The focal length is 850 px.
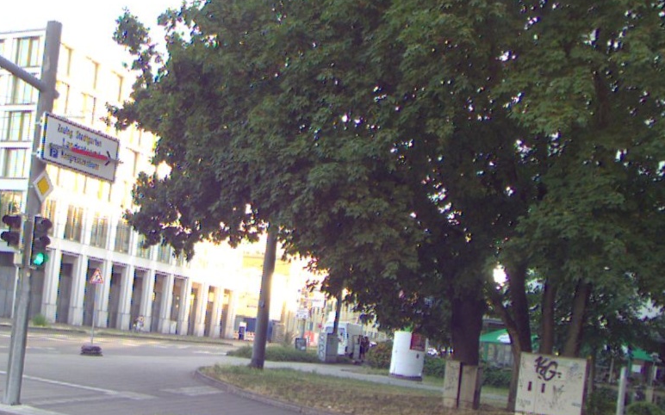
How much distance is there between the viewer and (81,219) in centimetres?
7240

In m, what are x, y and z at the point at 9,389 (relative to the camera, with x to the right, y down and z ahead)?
(-6.33, 3.37, 15.74)

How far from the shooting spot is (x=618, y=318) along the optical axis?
36540 mm

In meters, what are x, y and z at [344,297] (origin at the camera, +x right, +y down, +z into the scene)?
(0.29, 2.32, 23.33)

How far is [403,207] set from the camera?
14.8 meters

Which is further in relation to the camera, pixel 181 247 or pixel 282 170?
pixel 181 247

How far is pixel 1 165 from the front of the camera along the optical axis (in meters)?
67.6

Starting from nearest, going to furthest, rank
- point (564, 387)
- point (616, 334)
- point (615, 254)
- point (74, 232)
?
point (615, 254) → point (564, 387) → point (616, 334) → point (74, 232)

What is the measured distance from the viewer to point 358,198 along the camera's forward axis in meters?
14.4

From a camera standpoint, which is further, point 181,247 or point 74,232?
point 74,232

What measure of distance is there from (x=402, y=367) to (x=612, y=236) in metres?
25.0

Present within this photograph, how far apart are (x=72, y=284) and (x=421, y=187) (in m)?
58.9

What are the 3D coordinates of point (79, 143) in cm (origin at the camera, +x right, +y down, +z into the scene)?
(-436, -112, 1450)

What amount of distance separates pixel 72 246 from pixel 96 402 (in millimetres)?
58480

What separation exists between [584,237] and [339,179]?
3.76 metres

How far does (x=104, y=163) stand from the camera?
49.5ft

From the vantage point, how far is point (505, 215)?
17293 mm

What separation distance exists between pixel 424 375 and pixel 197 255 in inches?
815

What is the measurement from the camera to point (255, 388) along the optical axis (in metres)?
20.4

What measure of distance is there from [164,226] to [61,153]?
5.12m

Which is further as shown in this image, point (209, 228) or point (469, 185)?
point (209, 228)

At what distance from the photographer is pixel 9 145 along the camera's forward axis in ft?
221

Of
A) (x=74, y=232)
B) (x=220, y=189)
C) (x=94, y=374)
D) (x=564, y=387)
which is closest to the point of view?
(x=564, y=387)
